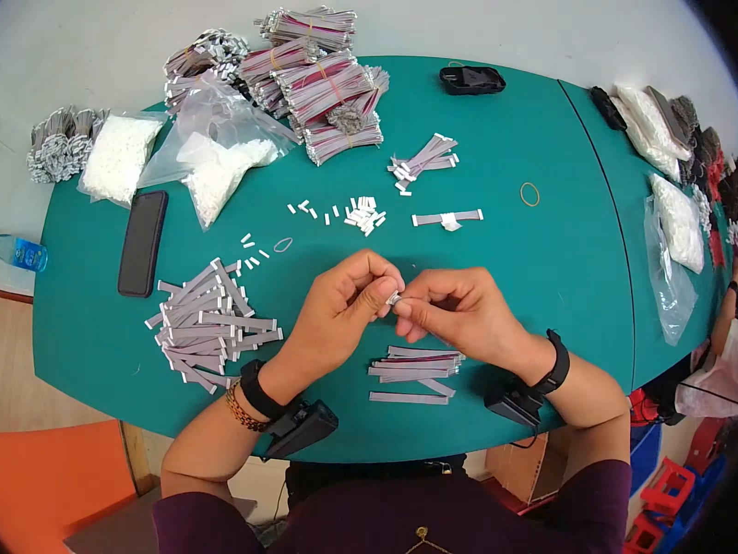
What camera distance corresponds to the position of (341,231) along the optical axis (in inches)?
12.65

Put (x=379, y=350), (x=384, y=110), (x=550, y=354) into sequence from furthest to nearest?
(x=384, y=110) > (x=379, y=350) > (x=550, y=354)

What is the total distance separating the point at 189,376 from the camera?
0.285 meters

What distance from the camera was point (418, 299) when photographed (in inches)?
8.97

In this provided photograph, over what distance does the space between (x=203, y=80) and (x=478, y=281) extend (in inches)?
14.36

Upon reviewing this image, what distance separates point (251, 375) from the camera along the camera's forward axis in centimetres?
22.3

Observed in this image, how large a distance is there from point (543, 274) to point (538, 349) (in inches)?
5.52

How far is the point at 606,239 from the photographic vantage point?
1.067 ft

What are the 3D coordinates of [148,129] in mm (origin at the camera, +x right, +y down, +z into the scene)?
(-348, -238, 304)

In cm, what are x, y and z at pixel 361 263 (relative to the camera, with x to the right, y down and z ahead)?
(-0.6, -1.1, 22.9)

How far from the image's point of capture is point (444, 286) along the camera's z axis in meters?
0.220

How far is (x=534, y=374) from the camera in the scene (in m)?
0.217

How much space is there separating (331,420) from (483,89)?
48.8 cm

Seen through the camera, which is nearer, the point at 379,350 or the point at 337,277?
the point at 337,277

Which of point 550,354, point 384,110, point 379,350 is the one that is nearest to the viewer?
point 550,354

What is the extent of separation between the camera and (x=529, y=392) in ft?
0.741

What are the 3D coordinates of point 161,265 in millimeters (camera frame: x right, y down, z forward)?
(-283, -14, 313)

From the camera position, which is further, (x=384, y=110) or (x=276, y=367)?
(x=384, y=110)

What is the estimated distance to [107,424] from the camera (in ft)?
2.154

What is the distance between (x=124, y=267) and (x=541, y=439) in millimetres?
1058

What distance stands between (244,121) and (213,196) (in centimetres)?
10.2

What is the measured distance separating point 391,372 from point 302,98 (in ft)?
1.020
